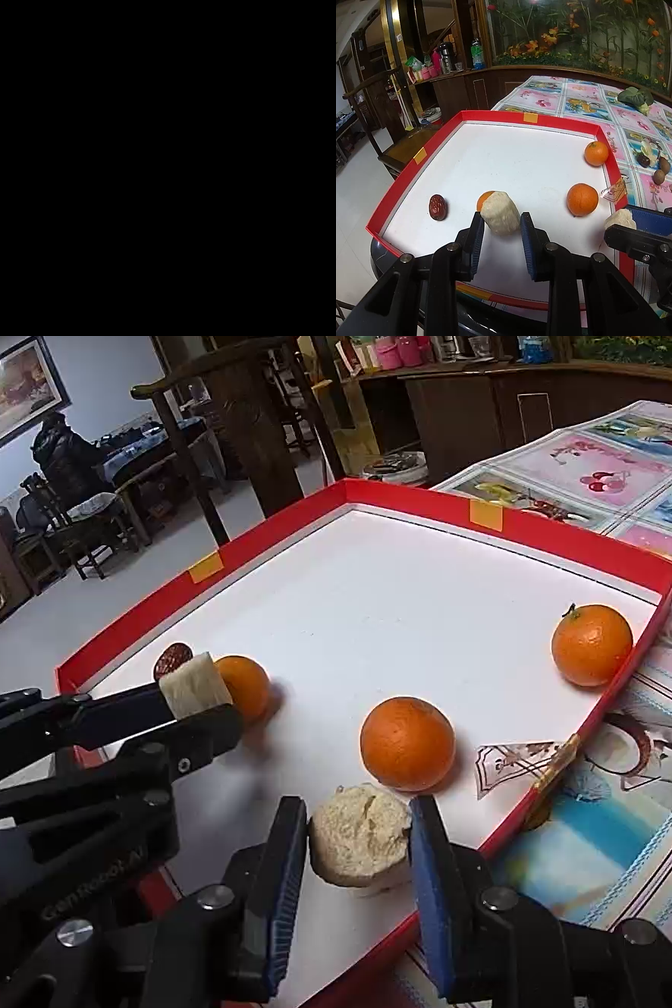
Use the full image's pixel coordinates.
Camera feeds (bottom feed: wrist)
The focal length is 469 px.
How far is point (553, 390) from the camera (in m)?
1.116
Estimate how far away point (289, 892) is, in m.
0.089
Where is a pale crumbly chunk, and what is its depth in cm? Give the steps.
Location: (361, 835)
Edges: (357, 888), (361, 783)
Apparent size = √((361 - 357)² + (888 - 783)²) = 105 px
Physical size ≈ 2.7 cm
Distance from the camera = focal length · physical size / apparent size = 469 · 2.7 / 105 = 12.1 cm
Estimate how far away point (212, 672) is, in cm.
17.8
